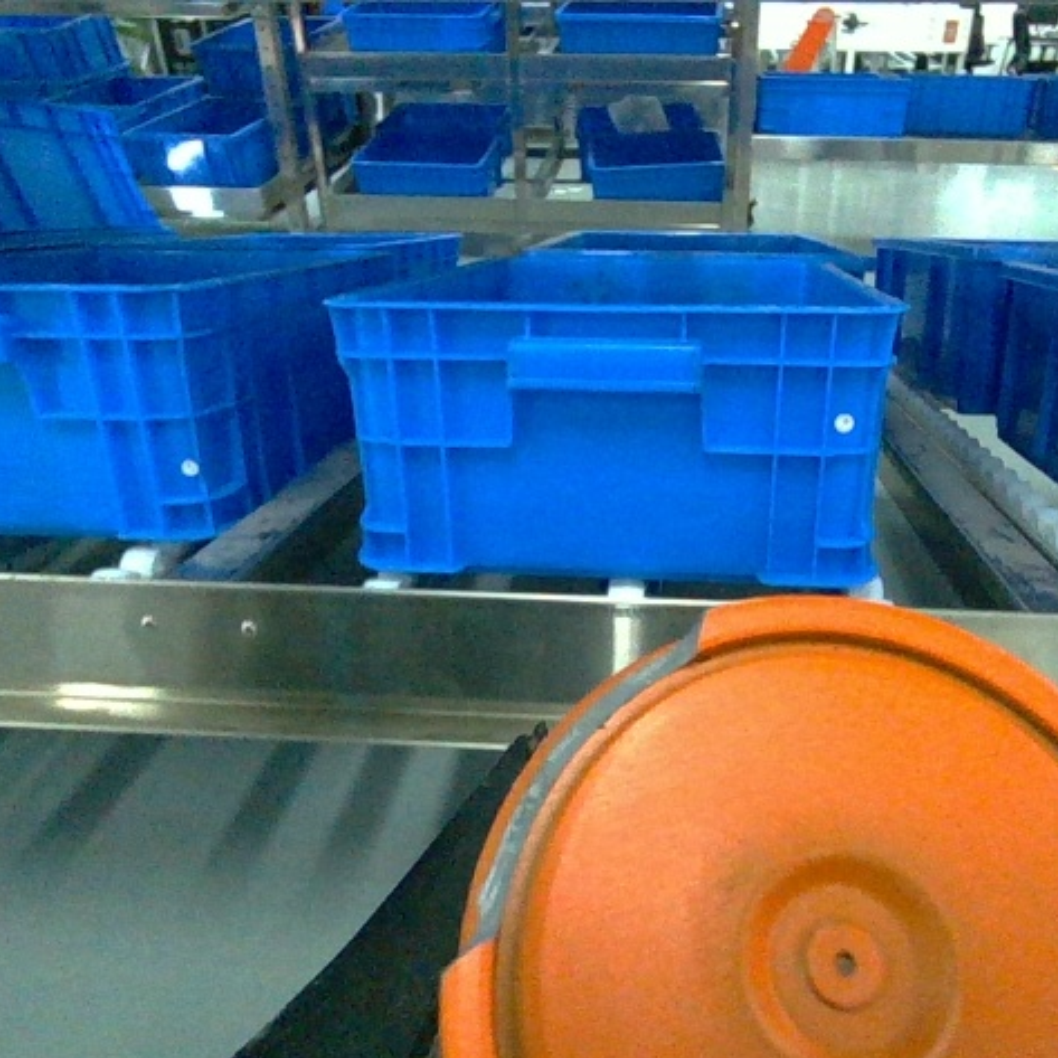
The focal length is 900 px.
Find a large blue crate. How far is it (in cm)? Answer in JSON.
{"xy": [643, 414], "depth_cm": 49.8}
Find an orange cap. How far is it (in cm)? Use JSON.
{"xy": [826, 839], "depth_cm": 7.6}
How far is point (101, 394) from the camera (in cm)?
53.7
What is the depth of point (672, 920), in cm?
7.4
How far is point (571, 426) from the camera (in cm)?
50.3
